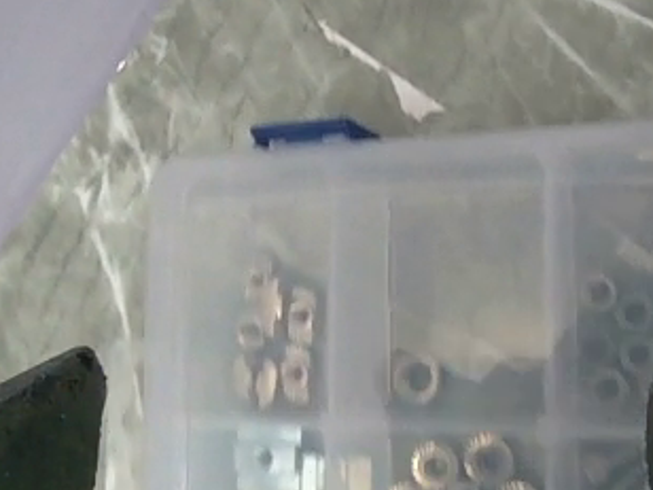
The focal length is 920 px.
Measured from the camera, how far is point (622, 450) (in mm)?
226

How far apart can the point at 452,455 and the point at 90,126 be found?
0.513ft

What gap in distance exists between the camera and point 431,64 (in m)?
0.259

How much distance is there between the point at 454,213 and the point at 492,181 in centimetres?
4.3

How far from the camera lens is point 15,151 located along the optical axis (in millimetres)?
295

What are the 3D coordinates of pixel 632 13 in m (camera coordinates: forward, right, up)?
(0.238, 0.082, 0.062)

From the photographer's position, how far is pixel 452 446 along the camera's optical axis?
0.243 meters

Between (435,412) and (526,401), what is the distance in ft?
0.083

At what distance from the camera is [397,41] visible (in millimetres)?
264

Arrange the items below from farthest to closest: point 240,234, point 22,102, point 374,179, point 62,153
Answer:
point 62,153 → point 22,102 → point 240,234 → point 374,179

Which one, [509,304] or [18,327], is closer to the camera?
[509,304]

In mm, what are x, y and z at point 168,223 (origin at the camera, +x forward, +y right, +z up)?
(246, -41, 5)

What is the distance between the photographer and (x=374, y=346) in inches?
10.03

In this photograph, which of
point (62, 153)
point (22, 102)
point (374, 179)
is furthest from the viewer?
point (62, 153)

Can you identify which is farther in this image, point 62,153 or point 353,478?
point 62,153

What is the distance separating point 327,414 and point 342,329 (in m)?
0.024

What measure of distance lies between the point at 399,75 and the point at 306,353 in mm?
83

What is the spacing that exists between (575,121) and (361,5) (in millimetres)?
73

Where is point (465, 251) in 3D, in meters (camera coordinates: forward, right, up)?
(0.246, 0.038, -0.002)

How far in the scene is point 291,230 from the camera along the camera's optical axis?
231 mm

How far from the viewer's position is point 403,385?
251 mm

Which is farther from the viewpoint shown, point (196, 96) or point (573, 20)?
point (196, 96)

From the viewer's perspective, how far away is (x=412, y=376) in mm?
250
